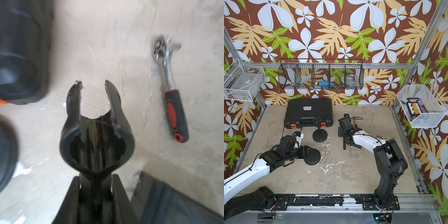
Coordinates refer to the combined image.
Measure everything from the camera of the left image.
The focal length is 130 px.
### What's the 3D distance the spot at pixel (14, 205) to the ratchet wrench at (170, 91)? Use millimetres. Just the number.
261

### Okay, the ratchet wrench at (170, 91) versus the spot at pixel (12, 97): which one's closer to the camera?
spot at pixel (12, 97)

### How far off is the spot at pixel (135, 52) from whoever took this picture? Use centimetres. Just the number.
22.7

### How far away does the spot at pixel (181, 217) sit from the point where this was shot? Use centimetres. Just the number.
12.5

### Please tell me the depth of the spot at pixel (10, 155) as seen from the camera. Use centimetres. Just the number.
15.4

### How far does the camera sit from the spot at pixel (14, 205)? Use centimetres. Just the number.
15.3

